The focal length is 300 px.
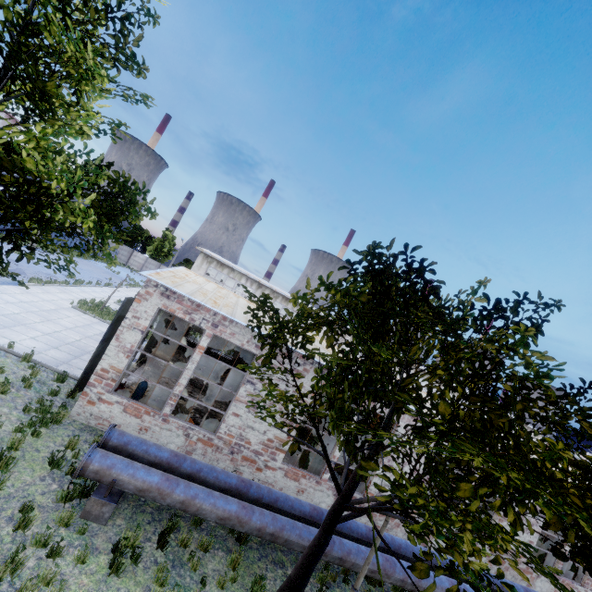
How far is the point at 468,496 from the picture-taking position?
11.5 ft

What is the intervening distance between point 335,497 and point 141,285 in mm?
40708

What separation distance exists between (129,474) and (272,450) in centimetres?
519

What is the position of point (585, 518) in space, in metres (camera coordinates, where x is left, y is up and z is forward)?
(-2.67, -2.06, 2.74)

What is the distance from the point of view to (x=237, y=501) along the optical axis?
7.37 meters

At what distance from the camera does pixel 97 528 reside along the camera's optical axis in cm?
640

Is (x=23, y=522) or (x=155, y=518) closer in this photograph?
(x=23, y=522)

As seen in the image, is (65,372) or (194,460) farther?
(65,372)

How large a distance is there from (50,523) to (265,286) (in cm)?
2741

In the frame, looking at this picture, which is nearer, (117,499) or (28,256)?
(28,256)

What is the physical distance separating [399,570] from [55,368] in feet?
43.6

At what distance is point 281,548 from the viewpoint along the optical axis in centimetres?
849

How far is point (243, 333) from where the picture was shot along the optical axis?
10352 millimetres

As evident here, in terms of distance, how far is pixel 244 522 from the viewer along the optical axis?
714cm

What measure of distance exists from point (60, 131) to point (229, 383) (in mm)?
17544

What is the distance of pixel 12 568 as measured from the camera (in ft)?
16.2

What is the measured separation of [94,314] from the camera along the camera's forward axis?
20.3 meters

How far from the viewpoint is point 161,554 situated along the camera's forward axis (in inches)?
258

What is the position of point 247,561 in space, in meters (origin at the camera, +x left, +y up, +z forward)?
(1.23, -6.72, 7.50)

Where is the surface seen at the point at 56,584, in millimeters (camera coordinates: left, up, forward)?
(4143, -4993, 5129)

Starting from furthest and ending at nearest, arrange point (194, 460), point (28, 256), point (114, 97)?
point (194, 460)
point (28, 256)
point (114, 97)

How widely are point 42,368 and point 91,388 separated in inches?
136

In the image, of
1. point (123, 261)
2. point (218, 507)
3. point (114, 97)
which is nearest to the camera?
point (114, 97)
